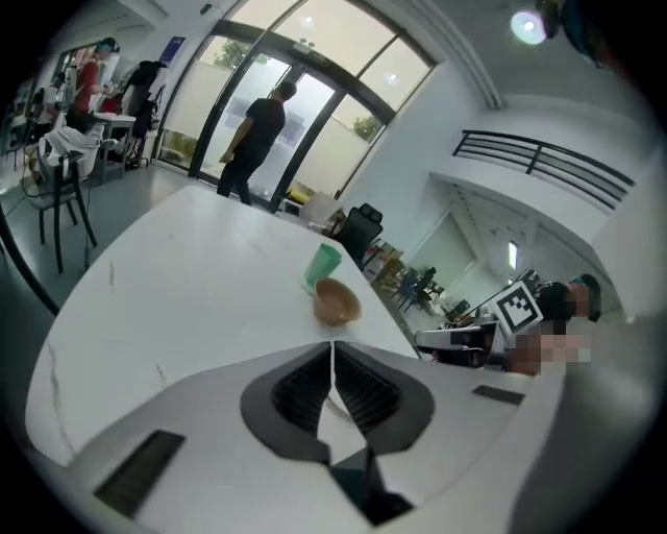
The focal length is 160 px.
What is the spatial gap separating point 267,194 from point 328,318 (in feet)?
9.52

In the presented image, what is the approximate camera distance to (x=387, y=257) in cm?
266.9

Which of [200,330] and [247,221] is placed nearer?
[200,330]

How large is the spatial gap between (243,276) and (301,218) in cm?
180.1

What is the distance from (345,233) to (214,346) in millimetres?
1964

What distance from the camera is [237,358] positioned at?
0.554 feet

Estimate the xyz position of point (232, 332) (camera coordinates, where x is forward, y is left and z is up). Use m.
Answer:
(0.193, 0.140, -0.095)

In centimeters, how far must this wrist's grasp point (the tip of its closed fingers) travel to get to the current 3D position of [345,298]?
25.8

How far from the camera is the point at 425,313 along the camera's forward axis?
4.05 metres

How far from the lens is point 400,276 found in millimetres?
3761

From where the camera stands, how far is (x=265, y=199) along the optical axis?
259.6cm

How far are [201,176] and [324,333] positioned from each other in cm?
325.6

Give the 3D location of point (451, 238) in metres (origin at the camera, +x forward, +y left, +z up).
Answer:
(3.737, -3.350, 0.755)

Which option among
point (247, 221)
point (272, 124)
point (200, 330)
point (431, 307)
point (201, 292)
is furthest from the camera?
point (431, 307)

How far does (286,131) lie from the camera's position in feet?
6.65

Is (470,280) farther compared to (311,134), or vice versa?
(470,280)

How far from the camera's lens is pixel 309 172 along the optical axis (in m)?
2.51

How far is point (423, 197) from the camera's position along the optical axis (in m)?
2.88

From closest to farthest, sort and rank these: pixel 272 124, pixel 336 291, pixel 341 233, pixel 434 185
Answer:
pixel 336 291 < pixel 272 124 < pixel 341 233 < pixel 434 185

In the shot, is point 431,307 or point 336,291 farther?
point 431,307

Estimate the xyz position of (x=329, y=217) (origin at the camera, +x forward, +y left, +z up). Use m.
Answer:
(1.822, 0.021, 0.570)

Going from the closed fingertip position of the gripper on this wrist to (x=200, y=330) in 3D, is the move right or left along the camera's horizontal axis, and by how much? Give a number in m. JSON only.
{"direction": "left", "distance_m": 0.182}

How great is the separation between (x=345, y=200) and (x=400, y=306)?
2.59 m

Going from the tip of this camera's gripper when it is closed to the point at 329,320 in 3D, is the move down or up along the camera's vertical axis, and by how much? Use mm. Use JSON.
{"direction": "down", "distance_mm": 54}

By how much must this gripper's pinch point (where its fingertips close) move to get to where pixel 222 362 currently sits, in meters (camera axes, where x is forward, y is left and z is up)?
(0.044, 0.143, -0.067)

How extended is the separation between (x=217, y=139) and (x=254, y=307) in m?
3.15

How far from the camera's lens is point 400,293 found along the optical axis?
11.975 feet
